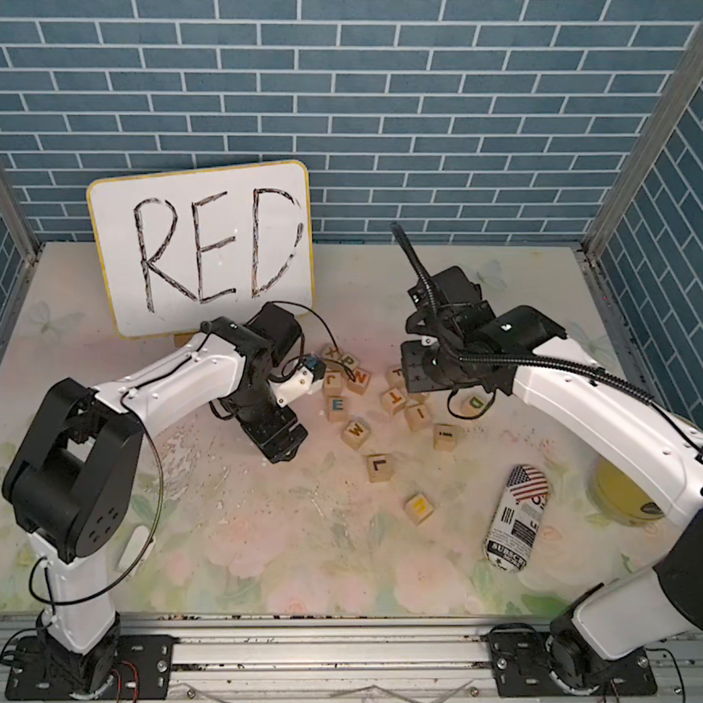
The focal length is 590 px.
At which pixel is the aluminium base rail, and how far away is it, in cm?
(244, 693), 74.4 cm
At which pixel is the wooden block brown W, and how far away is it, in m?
(355, 432), 0.937 m
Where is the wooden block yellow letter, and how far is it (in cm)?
(417, 508), 85.8 cm
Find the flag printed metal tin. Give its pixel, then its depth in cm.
(527, 491), 87.6 cm
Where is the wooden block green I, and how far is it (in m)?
(446, 434), 0.937 m
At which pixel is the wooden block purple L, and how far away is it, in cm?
(380, 467), 89.7 cm
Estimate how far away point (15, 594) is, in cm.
81.3
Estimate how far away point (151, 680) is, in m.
0.741
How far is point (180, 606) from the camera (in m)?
0.803
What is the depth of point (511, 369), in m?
0.572
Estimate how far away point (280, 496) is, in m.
0.899
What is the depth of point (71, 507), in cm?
48.8
